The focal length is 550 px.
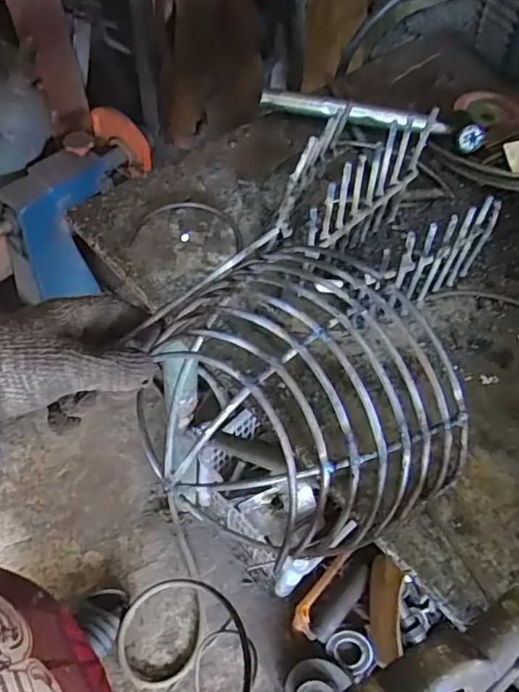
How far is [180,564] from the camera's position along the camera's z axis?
1.185m

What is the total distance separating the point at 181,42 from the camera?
1.056 m

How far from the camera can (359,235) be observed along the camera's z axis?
21.21 inches

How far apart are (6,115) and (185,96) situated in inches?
15.10

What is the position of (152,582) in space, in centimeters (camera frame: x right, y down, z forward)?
(-22.6, 49.8, 115.7)

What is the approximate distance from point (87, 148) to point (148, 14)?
31.9 centimetres

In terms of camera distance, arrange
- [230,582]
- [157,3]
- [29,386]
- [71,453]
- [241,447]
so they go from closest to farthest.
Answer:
[29,386] < [241,447] < [157,3] < [230,582] < [71,453]

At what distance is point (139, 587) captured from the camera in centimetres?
116.3

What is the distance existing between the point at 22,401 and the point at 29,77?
1.008m

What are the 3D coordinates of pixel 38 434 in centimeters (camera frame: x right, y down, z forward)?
(-53.8, 21.5, 133.7)

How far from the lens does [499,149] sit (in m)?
0.594

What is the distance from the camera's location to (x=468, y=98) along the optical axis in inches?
26.43

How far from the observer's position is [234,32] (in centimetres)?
107.6

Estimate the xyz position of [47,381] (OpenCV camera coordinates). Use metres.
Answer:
(-0.132, 0.022, 0.342)

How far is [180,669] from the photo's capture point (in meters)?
1.089

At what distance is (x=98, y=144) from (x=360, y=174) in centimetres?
110.0

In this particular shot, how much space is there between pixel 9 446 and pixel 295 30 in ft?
3.837

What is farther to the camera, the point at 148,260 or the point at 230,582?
the point at 230,582

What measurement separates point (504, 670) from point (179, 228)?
0.422 m

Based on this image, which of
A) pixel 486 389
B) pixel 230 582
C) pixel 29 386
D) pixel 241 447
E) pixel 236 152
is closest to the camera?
pixel 29 386

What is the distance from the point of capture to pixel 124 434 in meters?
1.352

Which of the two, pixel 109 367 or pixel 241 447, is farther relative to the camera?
pixel 241 447

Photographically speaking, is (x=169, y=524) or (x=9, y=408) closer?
(x=9, y=408)
